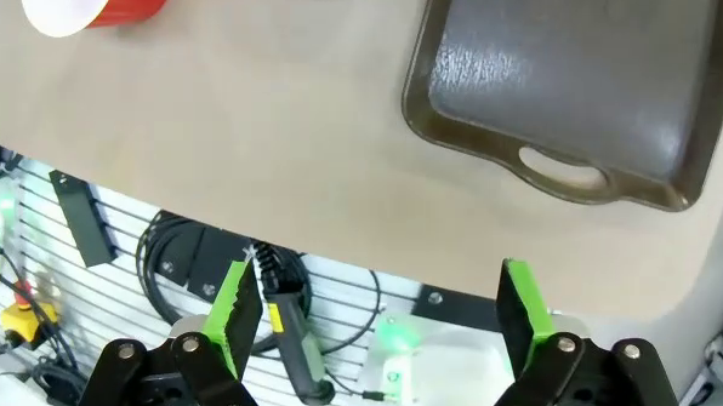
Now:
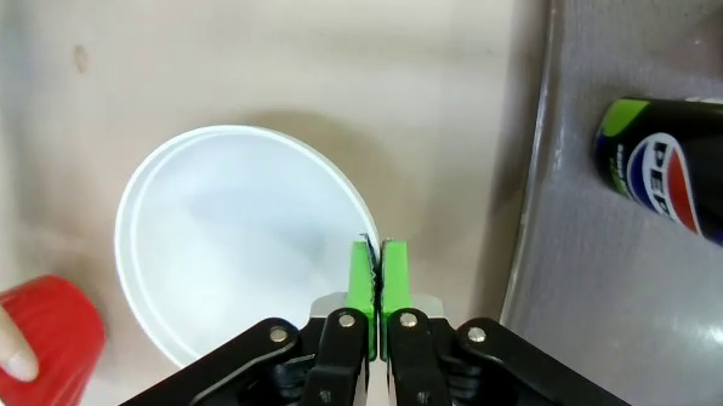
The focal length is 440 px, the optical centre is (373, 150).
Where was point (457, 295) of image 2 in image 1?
out of view
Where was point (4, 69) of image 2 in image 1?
out of view
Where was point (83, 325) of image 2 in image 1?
out of view
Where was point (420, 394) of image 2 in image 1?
on the gripper
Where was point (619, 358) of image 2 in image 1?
[537, 58]
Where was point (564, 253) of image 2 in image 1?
out of view
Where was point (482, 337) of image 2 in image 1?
on the gripper
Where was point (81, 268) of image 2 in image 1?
out of view
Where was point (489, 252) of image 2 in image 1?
out of view
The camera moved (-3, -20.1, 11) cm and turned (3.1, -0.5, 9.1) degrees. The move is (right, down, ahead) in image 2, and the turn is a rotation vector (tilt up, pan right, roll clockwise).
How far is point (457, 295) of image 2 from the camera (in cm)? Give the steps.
Match in image 1: out of view, so can't triangulate
Depth by eye ≈ 21.7 cm
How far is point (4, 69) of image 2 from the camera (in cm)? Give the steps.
Match in image 1: out of view, so can't triangulate
Depth by eye ≈ 20.3 cm
